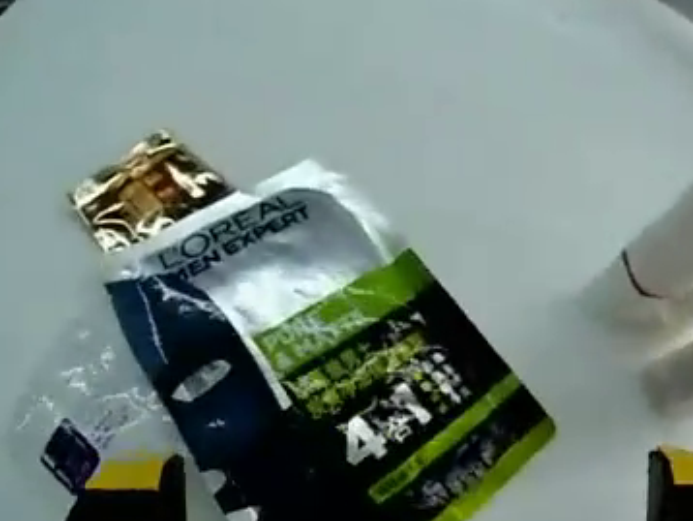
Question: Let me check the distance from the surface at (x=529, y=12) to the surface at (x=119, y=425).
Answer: About 479 mm.

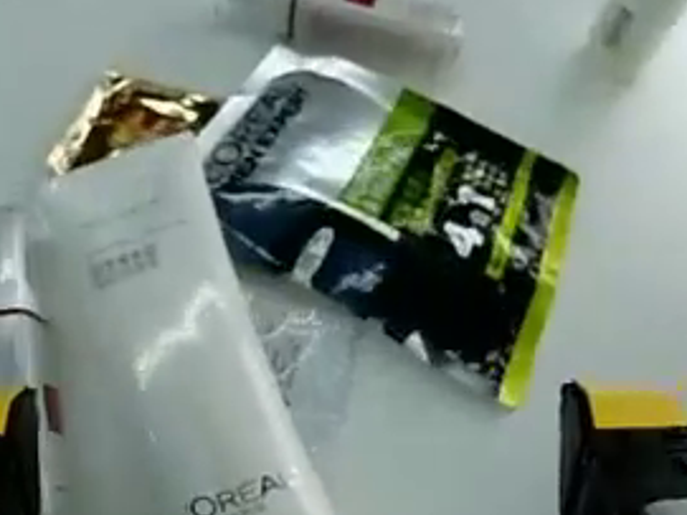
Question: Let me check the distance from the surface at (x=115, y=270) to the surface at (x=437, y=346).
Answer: About 112 mm.

